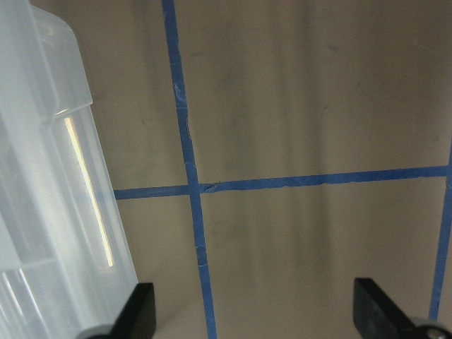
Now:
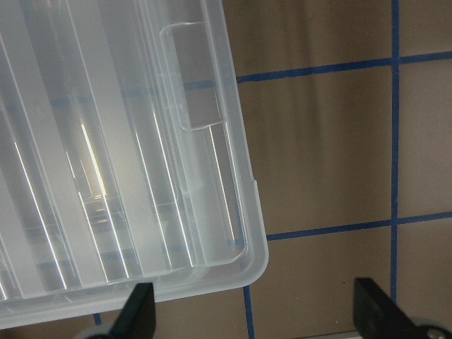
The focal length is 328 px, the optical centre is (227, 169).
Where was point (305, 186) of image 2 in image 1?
[305, 321]
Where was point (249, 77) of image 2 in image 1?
[230, 184]
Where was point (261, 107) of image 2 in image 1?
[247, 224]
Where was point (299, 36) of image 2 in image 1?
[306, 131]
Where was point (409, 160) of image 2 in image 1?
out of view
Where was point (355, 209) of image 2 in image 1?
out of view
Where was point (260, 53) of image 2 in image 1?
[246, 153]
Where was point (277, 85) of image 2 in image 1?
[271, 196]
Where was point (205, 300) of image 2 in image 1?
out of view
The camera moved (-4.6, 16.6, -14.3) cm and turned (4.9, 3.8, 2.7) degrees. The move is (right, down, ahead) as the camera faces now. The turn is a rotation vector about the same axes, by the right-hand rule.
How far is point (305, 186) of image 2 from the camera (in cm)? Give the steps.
In image 1: (305, 321)
Lens distortion: small
Without the rotation = (305, 321) rotated by (-4.9, -3.8, -2.7) degrees = (293, 350)
Disparity in y = 350 - 186 = 164 px
Pixels from centre = 350 - 169 = 181 px
Depth = (focal length · move down - pixels from centre · move ahead) / disparity = (328 · 16.6 - 181 · (-14.3)) / 164 = (5444.8 - (-2588.3)) / 164 = 8033.1 / 164 = 49.0 cm
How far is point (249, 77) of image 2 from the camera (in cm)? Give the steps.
In image 1: (230, 184)
Lens distortion: small
Without the rotation = (230, 184) rotated by (-4.9, -3.8, -2.7) degrees = (210, 213)
Disparity in y = 213 - 77 = 136 px
Pixels from centre = 213 - 169 = 44 px
Depth = (focal length · move down - pixels from centre · move ahead) / disparity = (328 · 16.6 - 44 · (-14.3)) / 136 = (5444.8 - (-629.2)) / 136 = 6074 / 136 = 44.7 cm
